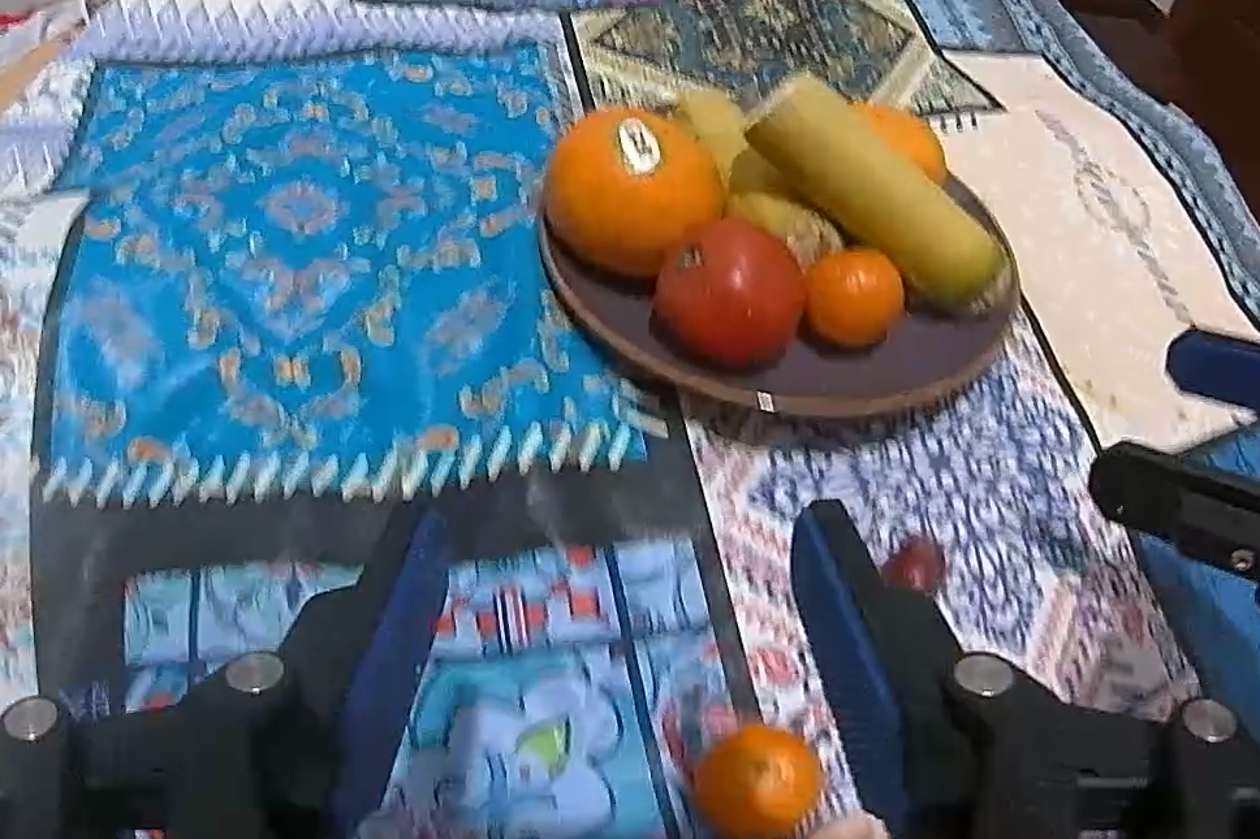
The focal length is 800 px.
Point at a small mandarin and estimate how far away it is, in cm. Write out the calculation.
Pixel: (851, 294)
Opposite edges: (855, 247), (855, 350)
Apparent span = 350 - 247 = 103 px
Physical span ≈ 3.6 cm
Distance from the camera = focal length × physical span / apparent span = 800 × 3.6 / 103 = 28.0 cm
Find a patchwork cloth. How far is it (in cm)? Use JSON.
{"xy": [307, 259], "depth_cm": 28.4}
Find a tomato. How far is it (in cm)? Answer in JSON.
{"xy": [728, 292], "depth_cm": 24.6}
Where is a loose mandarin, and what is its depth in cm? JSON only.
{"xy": [758, 782], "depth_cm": 17.5}
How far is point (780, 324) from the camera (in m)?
0.252
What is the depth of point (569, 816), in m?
0.184
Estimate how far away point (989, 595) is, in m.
0.234
